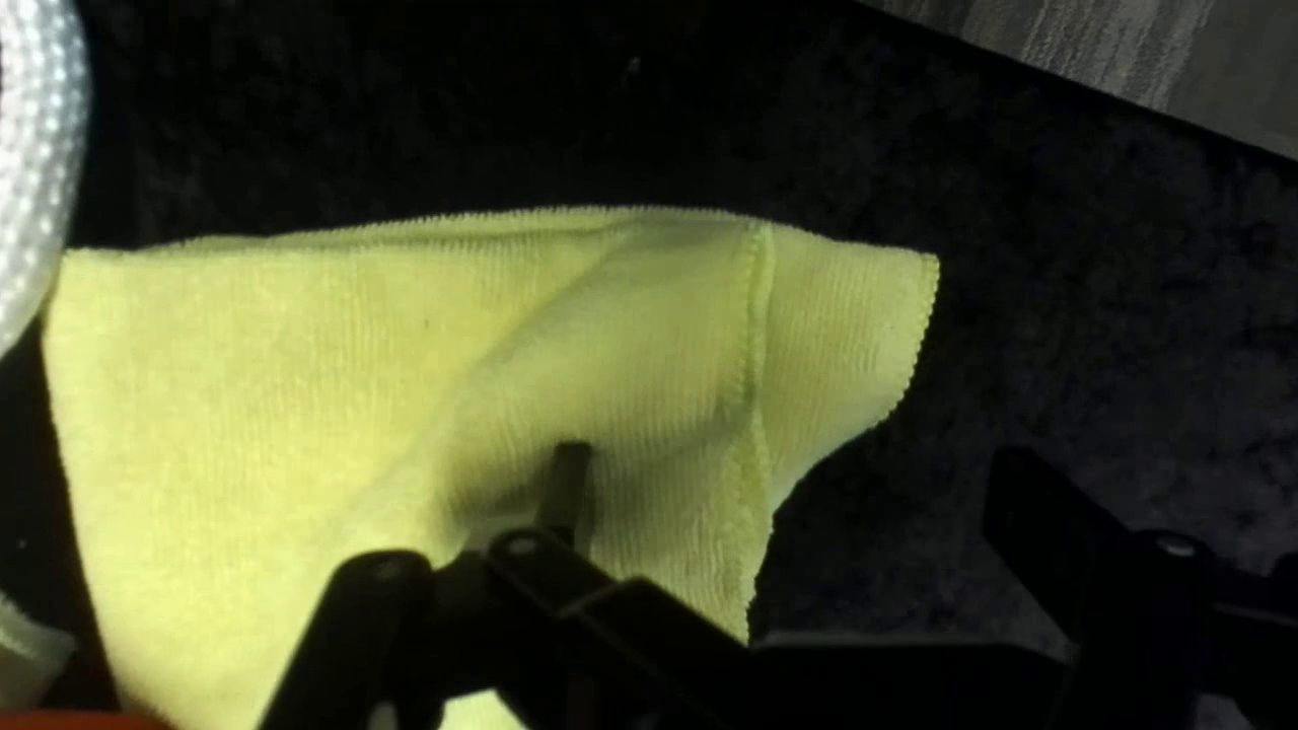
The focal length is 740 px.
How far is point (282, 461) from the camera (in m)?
0.163
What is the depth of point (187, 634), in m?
0.168
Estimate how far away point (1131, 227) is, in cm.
19.6
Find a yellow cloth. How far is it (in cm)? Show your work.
Location: (304, 345)
Edges: (71, 499), (880, 420)
Size in the image = √((880 - 71)² + (499 - 420)²) = 813 px
Real size ≈ 17.9 cm
Distance = focal length × real size / size in the image = 740 × 17.9 / 813 = 16.3 cm
